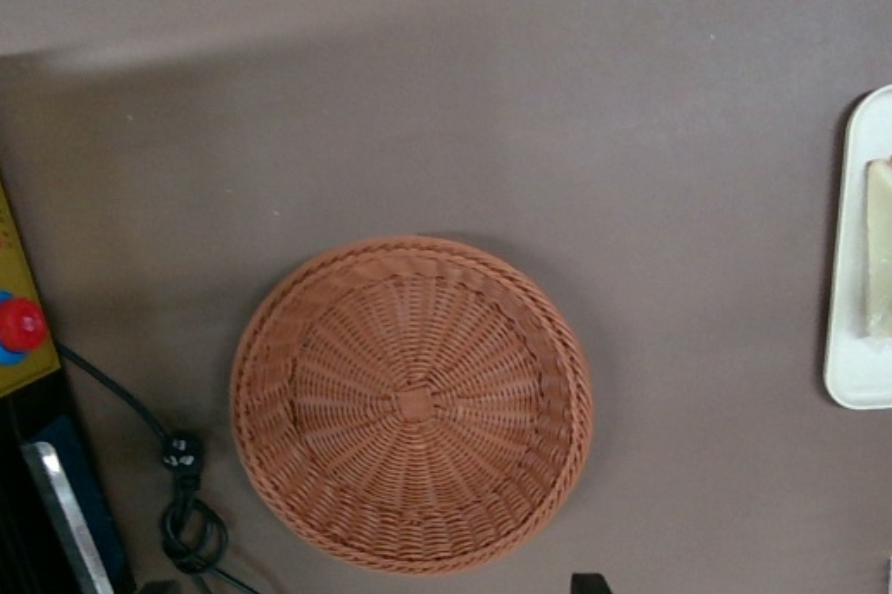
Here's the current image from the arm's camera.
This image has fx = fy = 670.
With only a small cloth at hand, which would be harder to cover completely, the red button near (19, 323) or the round reddish-brown wicker basket near (414, 401)?
A. the red button B. the round reddish-brown wicker basket

B. the round reddish-brown wicker basket

Would you need to subtract from the red button near (19, 323)'s x-coordinate to reach the centre's x?
A. no B. yes

A. no

If a slot were just wide enough for the round reddish-brown wicker basket near (414, 401) to pass through, could the red button near (19, 323) pass through it too?
A. no B. yes

B. yes

Which side of centre, right or left, is the only one the red button near (19, 323) is absent from?
A. left B. right

B. right

